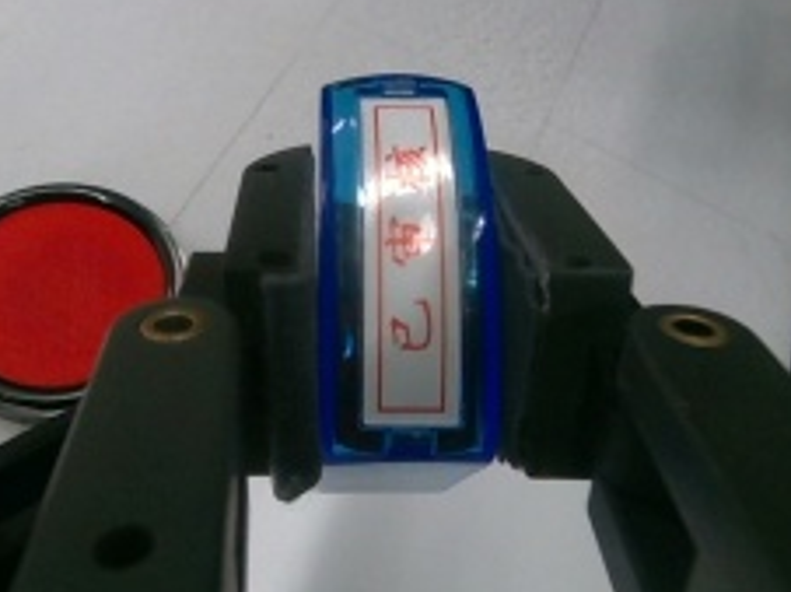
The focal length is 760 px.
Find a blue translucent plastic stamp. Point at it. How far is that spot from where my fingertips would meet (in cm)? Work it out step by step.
Where the fingertips would meet: pixel (373, 254), depth ≈ 10.8 cm
Blue translucent plastic stamp: pixel (407, 278), depth ≈ 8.0 cm
Ahead = object depth - fingertip depth = 8.0 - 10.8 = -2.8 cm
Right of the fingertips ≈ 0.2 cm
Down from the fingertips ≈ 0.4 cm
Straight-line distance = √(ahead² + right² + down²) = √((-2.8)² + 0.2² + 0.4²) = 2.8 cm
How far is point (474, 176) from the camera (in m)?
0.08
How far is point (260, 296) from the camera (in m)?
0.08
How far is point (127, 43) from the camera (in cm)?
26.1
